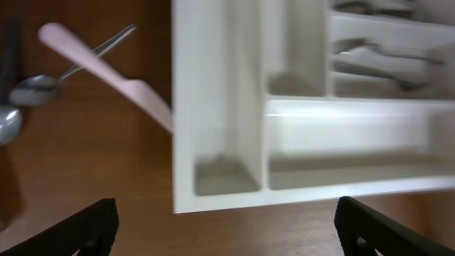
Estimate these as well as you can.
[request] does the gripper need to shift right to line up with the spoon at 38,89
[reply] Nope
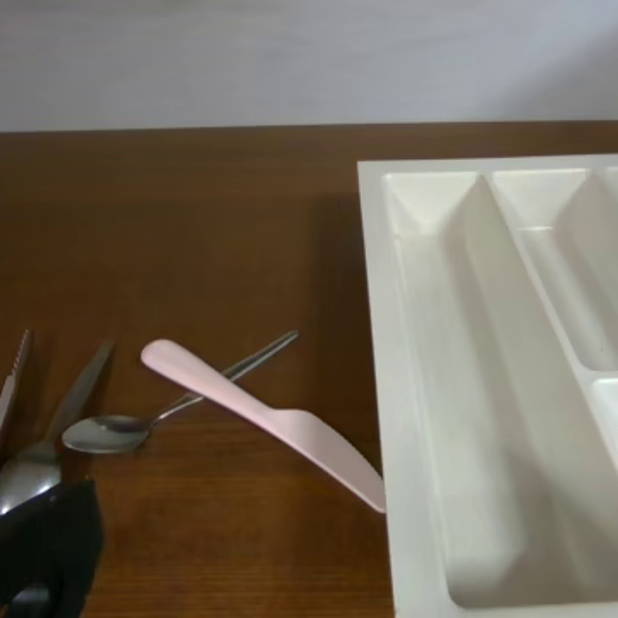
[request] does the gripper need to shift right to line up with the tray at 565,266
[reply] Yep
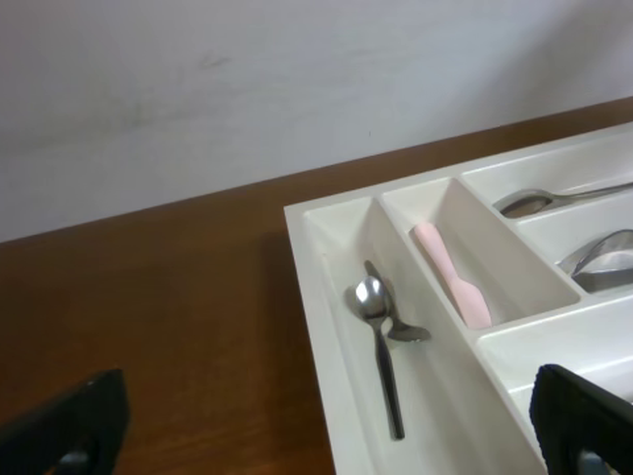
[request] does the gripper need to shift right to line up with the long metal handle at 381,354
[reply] Yep
